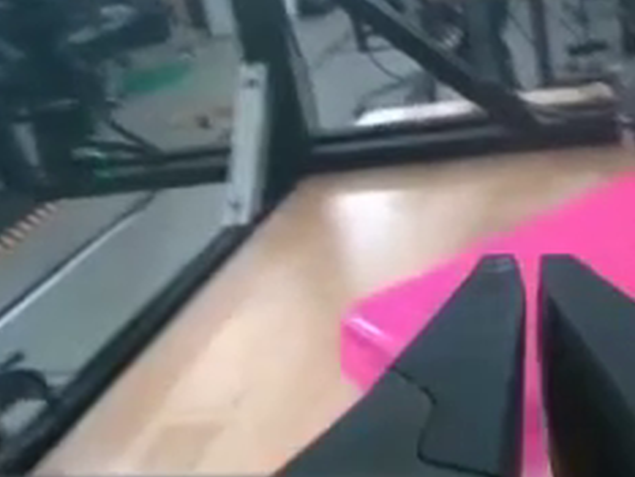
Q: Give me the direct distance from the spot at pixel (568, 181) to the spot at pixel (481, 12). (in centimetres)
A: 140.4
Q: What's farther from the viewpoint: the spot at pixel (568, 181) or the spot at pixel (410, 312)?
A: spot at pixel (568, 181)
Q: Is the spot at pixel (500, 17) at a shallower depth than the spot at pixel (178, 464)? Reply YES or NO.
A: NO.
